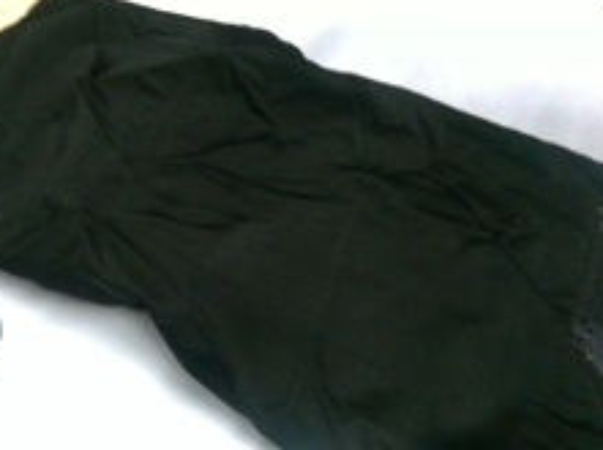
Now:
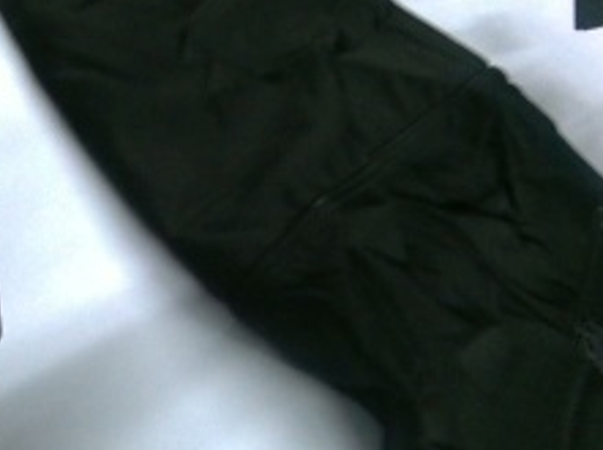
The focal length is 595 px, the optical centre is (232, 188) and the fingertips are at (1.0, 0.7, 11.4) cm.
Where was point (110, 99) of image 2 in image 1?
out of view
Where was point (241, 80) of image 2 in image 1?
[32, 129]
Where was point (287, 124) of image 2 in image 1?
[63, 148]
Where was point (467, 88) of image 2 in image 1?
[199, 55]
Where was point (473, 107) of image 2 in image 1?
[209, 67]
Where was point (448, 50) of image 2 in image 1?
[188, 29]
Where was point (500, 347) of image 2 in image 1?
[257, 234]
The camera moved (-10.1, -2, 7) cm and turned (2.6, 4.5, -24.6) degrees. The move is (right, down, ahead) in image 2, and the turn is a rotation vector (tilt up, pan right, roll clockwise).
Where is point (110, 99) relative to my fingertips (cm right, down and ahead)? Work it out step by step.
In image 1: out of view, so can't triangulate
Depth by eye ≈ 16.9 cm
Right of the camera = (x - centre x) × depth / focal length = (110 - 232) × 16.9 / 595 = -3.5 cm
Down from the camera = (y - centre y) × depth / focal length = (99 - 188) × 16.9 / 595 = -2.5 cm
Offset = (right, down, depth) - fingertips = (-3.5, -2.5, 16.9) - (1.0, 0.7, 11.4) = (-4.5, -3.2, 5.5) cm
Would the fingertips close on that exact spot? no
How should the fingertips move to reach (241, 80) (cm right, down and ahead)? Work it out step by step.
In image 1: (32, 129)
Lens distortion: small
Without the rotation = (32, 129) rotated by (-2.6, -4.5, 24.6) degrees = (20, 65)
Parallax in x = 20 - 241 = -221 px
Pixels from centre = 20 - 232 = -212 px
Depth = (focal length × move right - pixels from centre × move ahead) / parallax = (595 × (-10.1) - (-212) × 7) / (-221) = (-6009.5 - (-1484)) / (-221) = -4525.5 / (-221) = 20.5 cm
Right of the camera = (x - centre x) × depth / focal length = (241 - 232) × 20.5 / 595 = 0.3 cm
Down from the camera = (y - centre y) × depth / focal length = (80 - 188) × 20.5 / 595 = -3.7 cm
Offset = (right, down, depth) - fingertips = (0.3, -3.7, 20.5) - (1.0, 0.7, 11.4) = (-0.7, -4.4, 9.1) cm
Would the fingertips close on that exact spot? no
